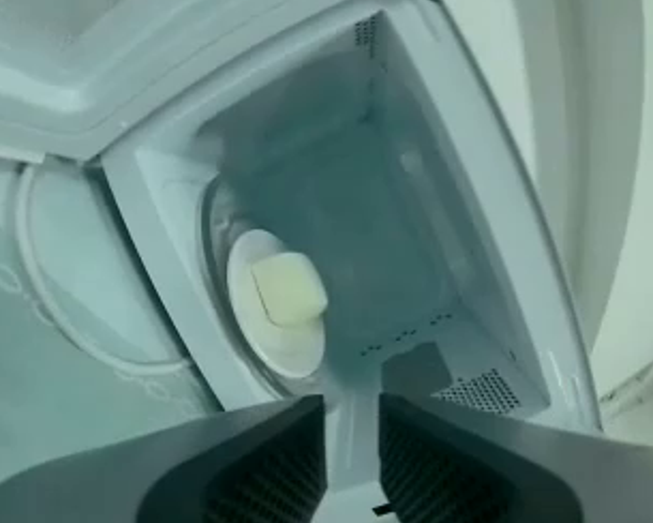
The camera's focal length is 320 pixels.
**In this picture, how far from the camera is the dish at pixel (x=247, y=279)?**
The distance from the camera to the dish at pixel (x=247, y=279) comes out to 9.3 inches.

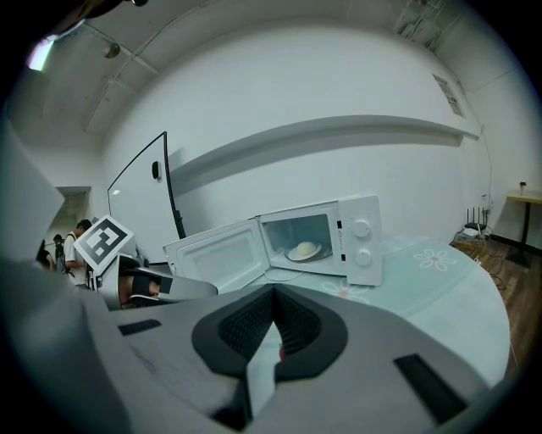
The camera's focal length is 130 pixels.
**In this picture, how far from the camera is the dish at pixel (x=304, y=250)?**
The distance from the camera to the dish at pixel (x=304, y=250) comes out to 20.1 inches.

